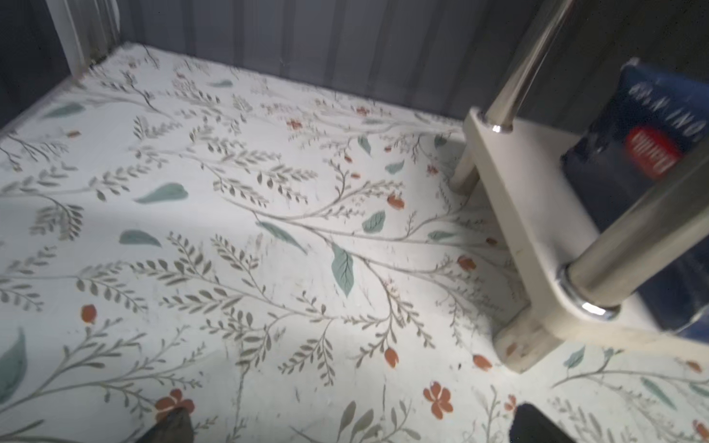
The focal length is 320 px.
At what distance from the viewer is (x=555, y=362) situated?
204mm

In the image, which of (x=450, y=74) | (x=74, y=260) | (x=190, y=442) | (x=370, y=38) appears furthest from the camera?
(x=450, y=74)

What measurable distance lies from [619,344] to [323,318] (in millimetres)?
147

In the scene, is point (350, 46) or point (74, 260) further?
point (350, 46)

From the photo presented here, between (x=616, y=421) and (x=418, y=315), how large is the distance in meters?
0.126

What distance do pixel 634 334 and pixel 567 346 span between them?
0.073 m

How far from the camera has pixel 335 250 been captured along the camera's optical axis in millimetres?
223

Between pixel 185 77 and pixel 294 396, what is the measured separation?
313mm

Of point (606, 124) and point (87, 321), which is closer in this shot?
point (87, 321)

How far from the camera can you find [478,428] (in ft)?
0.536

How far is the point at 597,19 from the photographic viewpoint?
40.2 cm

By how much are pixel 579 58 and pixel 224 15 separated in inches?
17.44

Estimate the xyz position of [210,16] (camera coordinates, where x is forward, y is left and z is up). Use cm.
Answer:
(38.6, 16.7, 22.0)

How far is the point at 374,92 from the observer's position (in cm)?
44.9

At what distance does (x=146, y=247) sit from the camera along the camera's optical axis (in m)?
0.189

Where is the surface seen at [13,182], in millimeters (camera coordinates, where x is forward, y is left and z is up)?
(198, 208, 21)

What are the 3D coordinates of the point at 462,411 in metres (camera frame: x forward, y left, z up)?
(0.167, -0.057, -0.094)

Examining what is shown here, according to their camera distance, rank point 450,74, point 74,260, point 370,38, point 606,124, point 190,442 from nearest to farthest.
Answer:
point 190,442 < point 74,260 < point 606,124 < point 370,38 < point 450,74

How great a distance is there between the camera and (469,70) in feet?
1.430

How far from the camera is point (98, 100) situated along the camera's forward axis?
0.274m

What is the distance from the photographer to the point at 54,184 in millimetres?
204

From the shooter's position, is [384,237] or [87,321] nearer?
[87,321]

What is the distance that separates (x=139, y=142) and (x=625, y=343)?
1.076 feet
